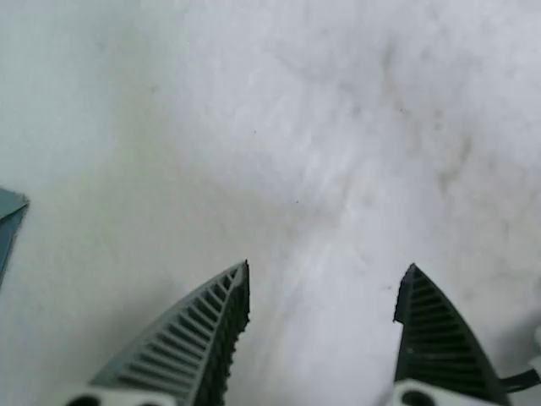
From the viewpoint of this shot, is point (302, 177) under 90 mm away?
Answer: No.
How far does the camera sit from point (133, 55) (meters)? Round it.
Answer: 0.16 m.
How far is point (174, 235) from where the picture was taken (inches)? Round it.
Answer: 6 in.
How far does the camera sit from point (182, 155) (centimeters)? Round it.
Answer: 16 cm.
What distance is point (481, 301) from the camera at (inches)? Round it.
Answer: 6 in.
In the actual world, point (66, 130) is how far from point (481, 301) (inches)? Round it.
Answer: 7 in.
